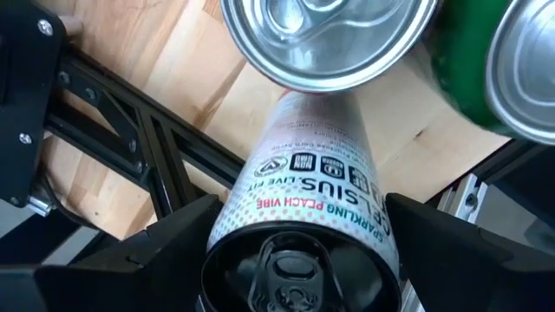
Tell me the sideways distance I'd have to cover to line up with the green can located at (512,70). 51 mm right.
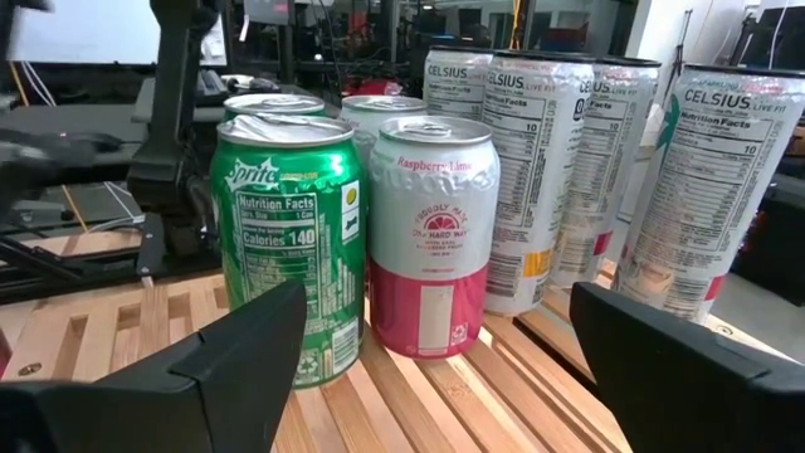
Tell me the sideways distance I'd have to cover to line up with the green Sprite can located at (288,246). 59 mm left.
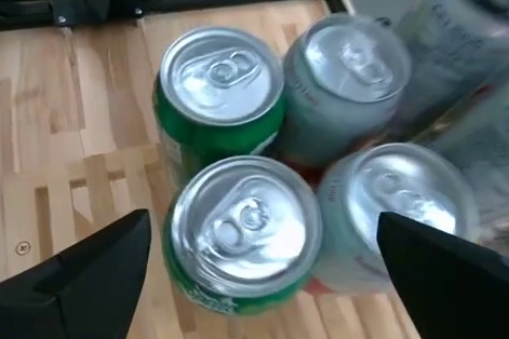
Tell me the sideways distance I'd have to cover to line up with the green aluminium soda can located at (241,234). 10 mm left.
